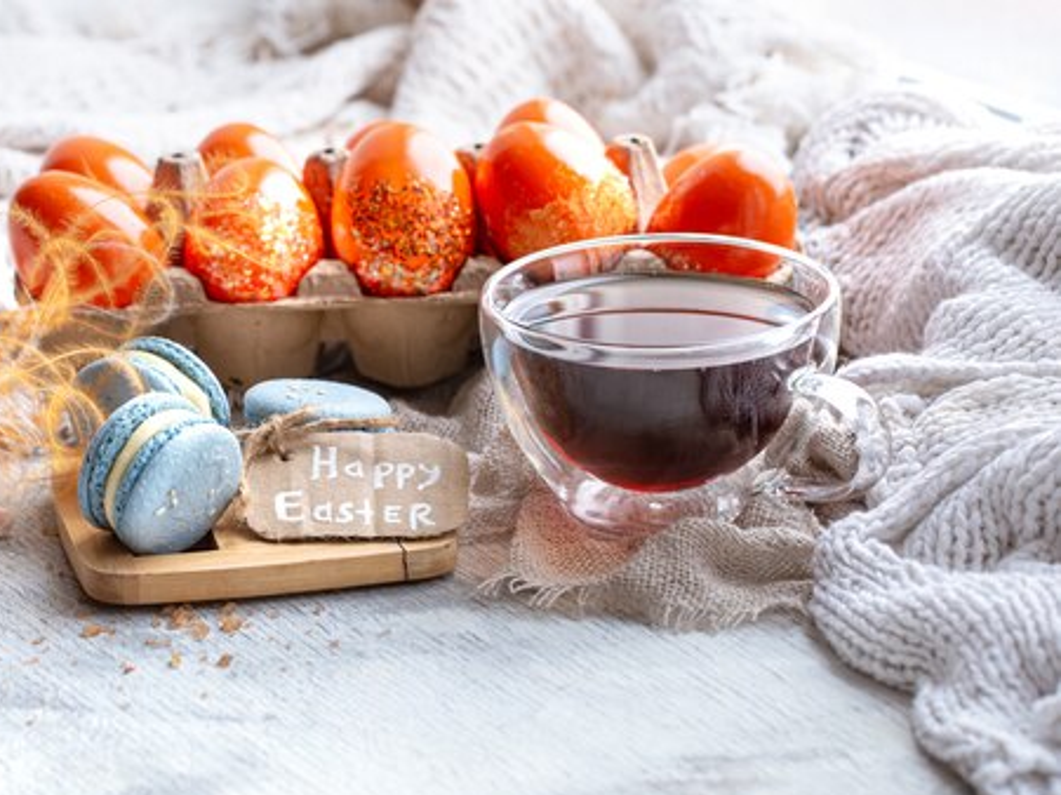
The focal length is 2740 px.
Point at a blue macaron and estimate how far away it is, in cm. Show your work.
Location: (158, 473)
Opposite edges: (90, 520), (227, 429)
Size in pixels = sqrt((227 - 90)^2 + (520 - 429)^2) = 164 px
Real size: about 4.7 cm
Depth = focal length * real size / size in pixels = 2740 * 4.7 / 164 = 78.5 cm
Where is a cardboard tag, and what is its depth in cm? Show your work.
Location: (358, 488)
Opposite edges: (248, 492), (466, 483)
Size in pixels = sqrt((466 - 248)^2 + (492 - 483)^2) = 218 px
Real size: about 6.5 cm
Depth = focal length * real size / size in pixels = 2740 * 6.5 / 218 = 81.7 cm
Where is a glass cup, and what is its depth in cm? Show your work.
Location: (669, 375)
Opposite edges: (485, 346), (876, 408)
Size in pixels = sqrt((876 - 485)^2 + (408 - 346)^2) = 396 px
Real size: about 11.5 cm
Depth = focal length * real size / size in pixels = 2740 * 11.5 / 396 = 79.6 cm
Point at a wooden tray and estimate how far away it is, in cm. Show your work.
Location: (234, 560)
Opposite edges: (64, 551), (455, 565)
Size in pixels = sqrt((455 - 64)^2 + (565 - 551)^2) = 391 px
Real size: about 11.3 cm
Depth = focal length * real size / size in pixels = 2740 * 11.3 / 391 = 79.2 cm
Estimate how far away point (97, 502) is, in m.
0.793
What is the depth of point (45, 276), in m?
0.889
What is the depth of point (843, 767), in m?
0.711
